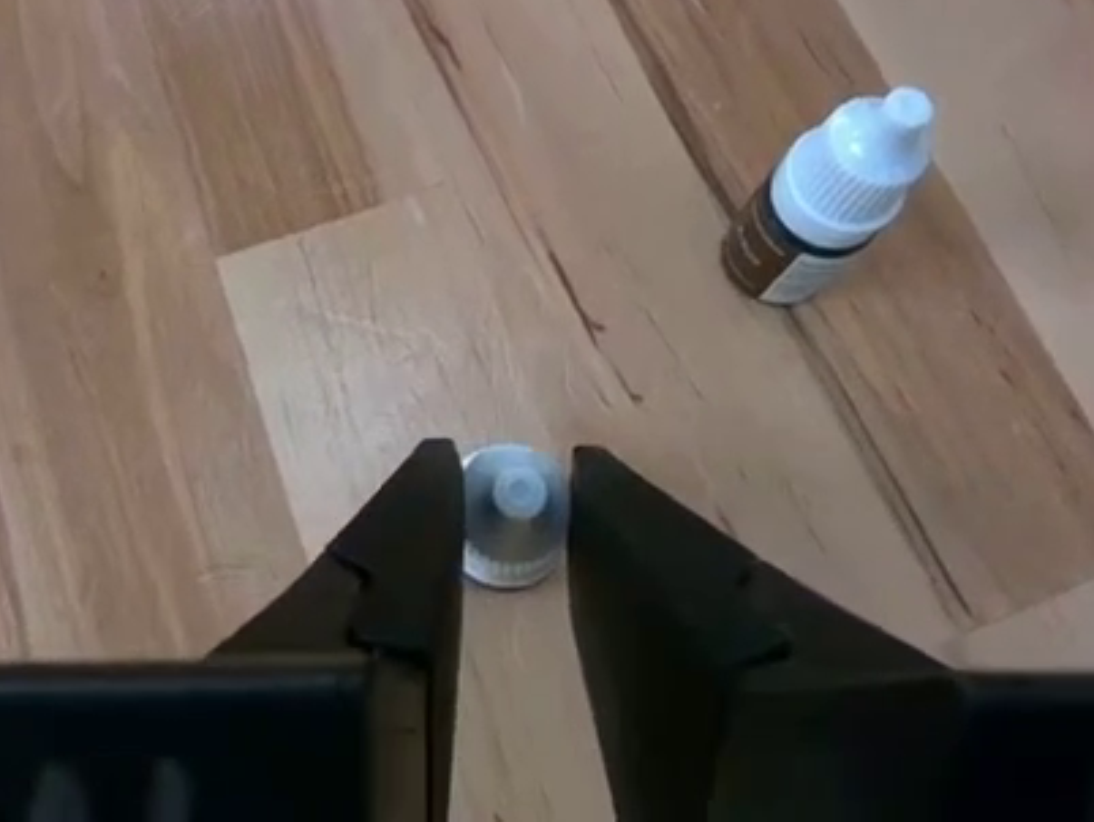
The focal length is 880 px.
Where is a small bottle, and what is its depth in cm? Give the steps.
Location: (812, 219)
Edge pixels: (789, 149), (874, 233)
Apparent span = √((874 - 789)² + (233 - 149)²) = 120 px
Physical span ≈ 1.7 cm
Distance = focal length · physical span / apparent span = 880 · 1.7 / 120 = 12.5 cm
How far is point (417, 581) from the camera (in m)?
0.071
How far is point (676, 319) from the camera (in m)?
0.153
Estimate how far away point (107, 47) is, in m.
0.169
